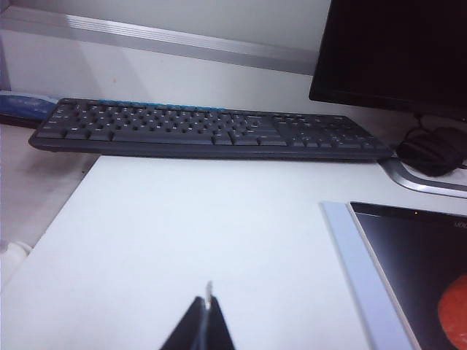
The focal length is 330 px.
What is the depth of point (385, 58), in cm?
37.9
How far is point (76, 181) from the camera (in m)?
0.404
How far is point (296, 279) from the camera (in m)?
0.248
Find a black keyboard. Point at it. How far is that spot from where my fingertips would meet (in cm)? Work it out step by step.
Where the fingertips would meet: at (207, 308), depth ≈ 9.5 cm
Black keyboard: at (117, 127), depth ≈ 39.0 cm
Forward = object depth − fingertip depth = 39.0 − 9.5 = 29.5 cm
Right of the fingertips ≈ -13.4 cm
Down from the fingertips ≈ -9.4 cm
Distance = √(forward² + right² + down²) = √(29.5² + (-13.4)² + (-9.4)²) = 33.7 cm
